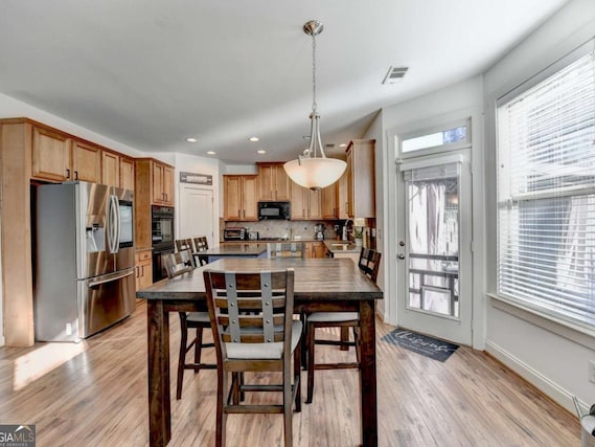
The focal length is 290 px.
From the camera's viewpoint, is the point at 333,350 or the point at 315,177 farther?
the point at 333,350

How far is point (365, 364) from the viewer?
158cm

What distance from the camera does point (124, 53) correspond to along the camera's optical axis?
2326 mm

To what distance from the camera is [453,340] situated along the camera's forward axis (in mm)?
2963

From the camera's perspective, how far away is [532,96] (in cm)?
223

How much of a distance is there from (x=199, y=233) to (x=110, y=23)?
4.18 m

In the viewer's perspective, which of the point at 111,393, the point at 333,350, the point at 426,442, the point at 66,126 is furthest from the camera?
the point at 66,126

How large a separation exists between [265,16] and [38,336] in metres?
3.79

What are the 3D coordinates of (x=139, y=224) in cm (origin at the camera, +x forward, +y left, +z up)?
(473, 251, -2)

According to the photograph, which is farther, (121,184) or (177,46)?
(121,184)

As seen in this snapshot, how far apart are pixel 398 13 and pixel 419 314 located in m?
2.81

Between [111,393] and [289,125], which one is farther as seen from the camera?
[289,125]

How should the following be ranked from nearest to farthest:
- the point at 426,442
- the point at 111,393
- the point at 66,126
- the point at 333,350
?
the point at 426,442, the point at 111,393, the point at 333,350, the point at 66,126

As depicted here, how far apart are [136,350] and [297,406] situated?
1.88m

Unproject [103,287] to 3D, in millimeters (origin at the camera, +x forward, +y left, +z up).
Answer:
(3387, 2207, -725)

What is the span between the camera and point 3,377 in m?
2.43

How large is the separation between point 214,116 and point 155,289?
272 cm

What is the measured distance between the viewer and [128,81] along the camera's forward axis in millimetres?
2778

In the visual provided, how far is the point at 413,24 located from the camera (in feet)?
6.57

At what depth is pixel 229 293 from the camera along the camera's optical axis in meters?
1.37

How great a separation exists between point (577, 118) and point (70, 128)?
523cm

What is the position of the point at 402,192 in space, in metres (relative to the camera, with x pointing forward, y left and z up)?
(3.35, -1.21, 0.36)

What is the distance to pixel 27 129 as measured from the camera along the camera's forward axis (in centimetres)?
300
